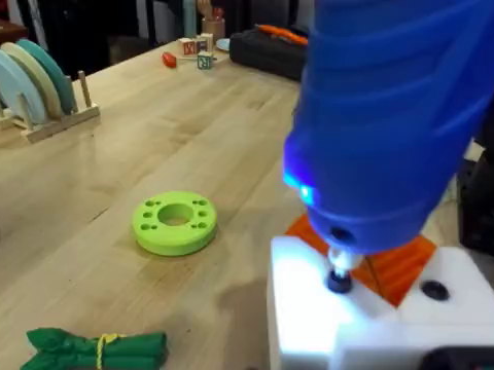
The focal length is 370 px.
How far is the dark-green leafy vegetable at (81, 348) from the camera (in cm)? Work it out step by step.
True span ≈ 9.3 cm
Opposite edges: (35, 348), (167, 348)
Apparent span = 167 − 35 = 132 px
Distance = focal length × true span / apparent span = 370 × 9.3 / 132 = 26.1 cm
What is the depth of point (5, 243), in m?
0.379
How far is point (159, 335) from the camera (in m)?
0.281
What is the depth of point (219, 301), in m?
0.337
